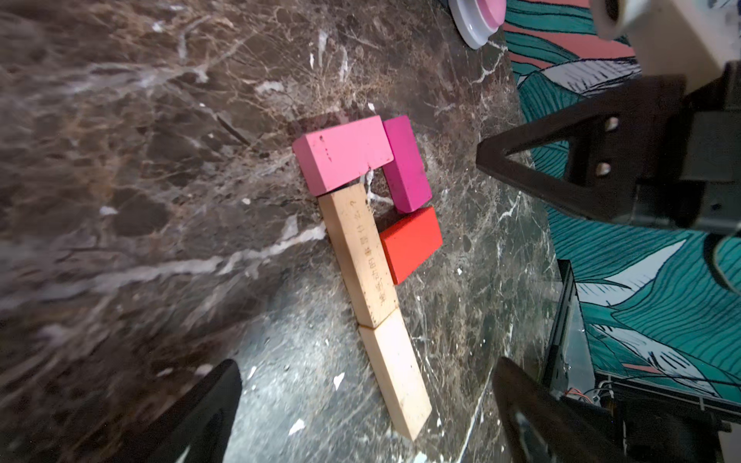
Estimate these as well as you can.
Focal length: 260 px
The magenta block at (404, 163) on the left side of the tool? no
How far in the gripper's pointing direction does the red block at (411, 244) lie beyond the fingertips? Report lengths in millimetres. Approx. 88 mm.
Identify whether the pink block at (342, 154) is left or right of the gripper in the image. Easy: left.
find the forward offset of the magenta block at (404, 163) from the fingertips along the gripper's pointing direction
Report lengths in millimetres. 115 mm or so.
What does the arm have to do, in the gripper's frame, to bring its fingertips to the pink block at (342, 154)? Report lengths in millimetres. Go 12 mm left, 56 mm up and 81 mm forward.
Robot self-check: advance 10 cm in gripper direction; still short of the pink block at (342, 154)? no
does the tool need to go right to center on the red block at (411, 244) yes
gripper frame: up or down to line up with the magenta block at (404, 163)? Shift up.
